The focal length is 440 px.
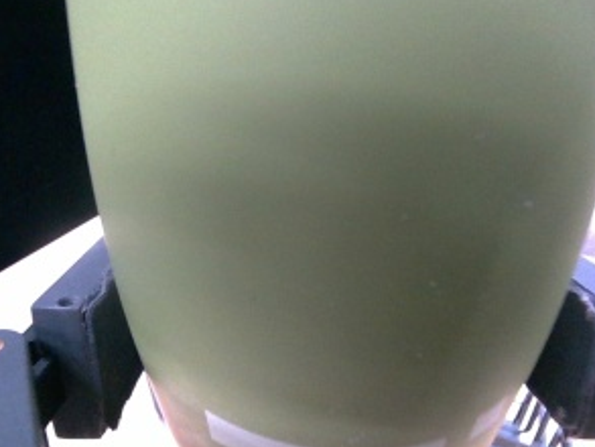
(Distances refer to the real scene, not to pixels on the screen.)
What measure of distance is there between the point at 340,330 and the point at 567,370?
0.159ft

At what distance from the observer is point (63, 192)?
107.0cm

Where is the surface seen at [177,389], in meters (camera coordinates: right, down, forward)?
(-0.018, 0.025, 0.066)

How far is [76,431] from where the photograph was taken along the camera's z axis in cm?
7.3

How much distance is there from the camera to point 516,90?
4.1 centimetres

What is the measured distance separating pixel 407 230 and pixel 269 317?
0.019m

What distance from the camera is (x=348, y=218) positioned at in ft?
0.149

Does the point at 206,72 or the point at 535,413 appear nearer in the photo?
the point at 206,72

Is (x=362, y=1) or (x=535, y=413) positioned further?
(x=535, y=413)

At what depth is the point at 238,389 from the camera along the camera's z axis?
0.060 meters

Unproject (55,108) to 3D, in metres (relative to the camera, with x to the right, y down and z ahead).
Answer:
(-0.560, -0.266, 0.997)

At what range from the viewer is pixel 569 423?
0.076 meters

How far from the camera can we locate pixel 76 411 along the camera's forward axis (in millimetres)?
72

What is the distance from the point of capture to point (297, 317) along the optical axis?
52mm

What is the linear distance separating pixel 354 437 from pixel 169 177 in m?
0.045

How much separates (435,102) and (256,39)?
0.017 meters

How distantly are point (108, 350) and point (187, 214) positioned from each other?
0.123ft

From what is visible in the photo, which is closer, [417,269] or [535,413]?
[417,269]

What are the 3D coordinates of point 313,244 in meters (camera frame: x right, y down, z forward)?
(0.002, 0.002, 0.047)

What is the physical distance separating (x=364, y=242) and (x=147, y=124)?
0.085 feet

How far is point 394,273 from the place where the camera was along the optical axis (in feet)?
0.161
